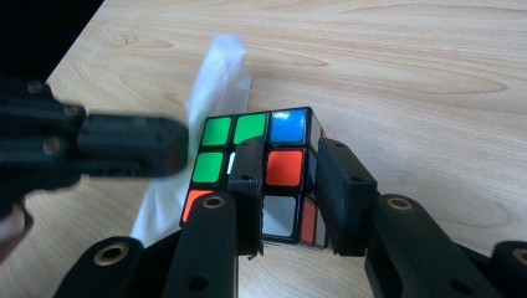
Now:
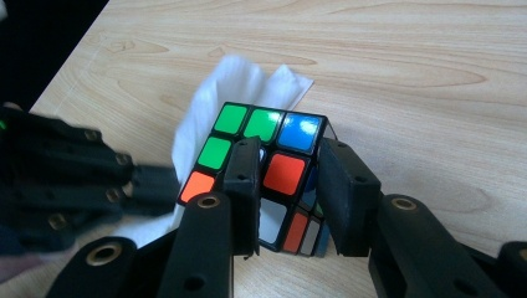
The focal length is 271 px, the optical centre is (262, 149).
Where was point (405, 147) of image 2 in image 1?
[420, 156]
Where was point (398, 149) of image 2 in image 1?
[413, 158]
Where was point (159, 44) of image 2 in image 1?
[163, 38]
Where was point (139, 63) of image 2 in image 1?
[143, 59]
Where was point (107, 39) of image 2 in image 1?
[109, 31]
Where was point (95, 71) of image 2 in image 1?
[96, 65]
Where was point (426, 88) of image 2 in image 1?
[443, 95]
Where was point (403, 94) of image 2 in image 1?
[418, 101]
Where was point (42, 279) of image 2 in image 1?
[44, 278]
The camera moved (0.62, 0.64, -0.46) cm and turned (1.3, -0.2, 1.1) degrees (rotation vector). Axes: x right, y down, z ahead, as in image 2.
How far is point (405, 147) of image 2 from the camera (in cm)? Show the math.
In image 1: (420, 156)
Lens distortion: small
With the camera's turn undone = (420, 156) rotated by (-1.3, 0.2, -1.1) degrees = (422, 159)
Parallax in x = 422 - 405 = 17 px
Pixels from centre = 422 - 262 = 160 px
Depth = (focal length * move right - pixels from centre * move ahead) / parallax = (271 * 0.62 - 160 * (-0.46)) / 17 = (168.02 - (-73.6)) / 17 = 241.62 / 17 = 14.2 cm
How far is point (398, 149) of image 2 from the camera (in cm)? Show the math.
In image 1: (413, 158)
Lens distortion: small
With the camera's turn undone = (413, 158) rotated by (-1.3, 0.2, -1.1) degrees = (415, 161)
Parallax in x = 415 - 398 = 17 px
Pixels from centre = 415 - 262 = 153 px
Depth = (focal length * move right - pixels from centre * move ahead) / parallax = (271 * 0.62 - 153 * (-0.46)) / 17 = (168.02 - (-70.38)) / 17 = 238.4 / 17 = 14.0 cm
